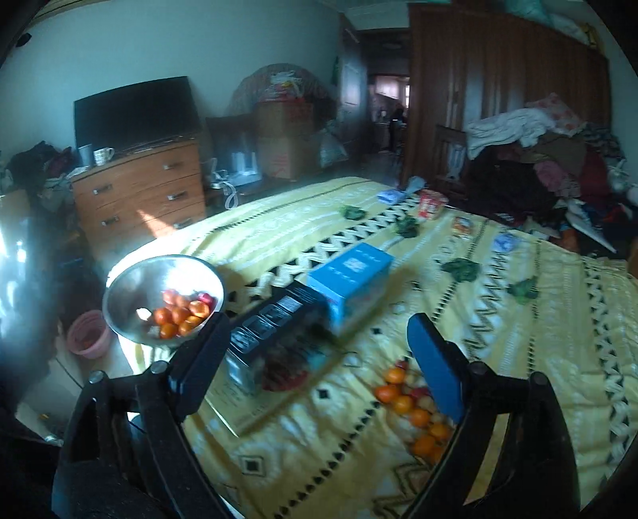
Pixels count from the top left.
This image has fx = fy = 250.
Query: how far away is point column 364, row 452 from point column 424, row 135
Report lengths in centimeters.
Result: 218 centimeters
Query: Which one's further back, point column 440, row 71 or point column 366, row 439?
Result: Point column 440, row 71
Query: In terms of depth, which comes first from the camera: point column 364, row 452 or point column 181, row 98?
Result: Point column 364, row 452
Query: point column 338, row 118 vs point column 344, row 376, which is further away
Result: Point column 338, row 118
